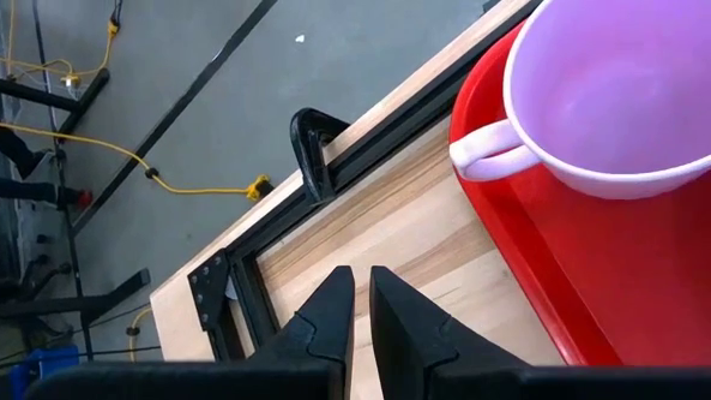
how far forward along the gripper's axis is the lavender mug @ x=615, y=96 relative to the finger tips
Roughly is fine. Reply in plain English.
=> Projected onto the approach axis, the distance from the fingertips to the lavender mug @ x=615, y=96 comes to 12 centimetres.
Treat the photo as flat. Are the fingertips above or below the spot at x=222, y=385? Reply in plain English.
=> In the photo, the fingertips are above the spot at x=222, y=385.
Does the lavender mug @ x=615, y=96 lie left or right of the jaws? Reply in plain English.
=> The lateral correction needed for the lavender mug @ x=615, y=96 is to the right.
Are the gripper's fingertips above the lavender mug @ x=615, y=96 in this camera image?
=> No.
